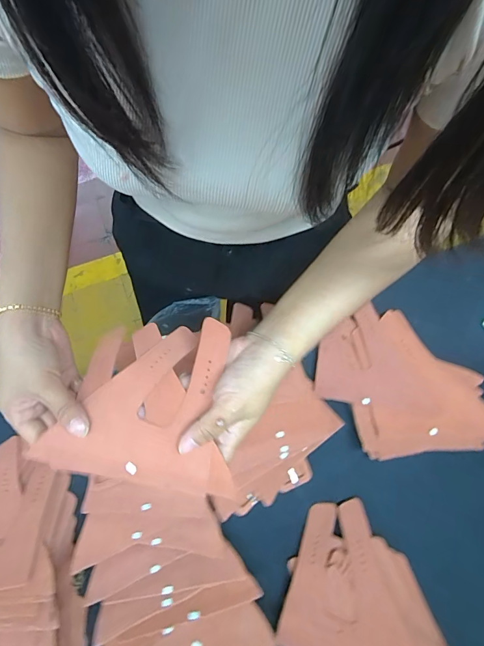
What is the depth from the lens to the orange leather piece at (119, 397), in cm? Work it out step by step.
Edge pixels: (27, 456), (223, 457)
True size parallel to the image plane ≈ 18.5 cm
Apparent size = √((223 - 27)² + (457 - 456)²) = 196 px
Focal length ≈ 360 px
Depth = focal length × true size / apparent size = 360 × 18.5 / 196 = 34.0 cm
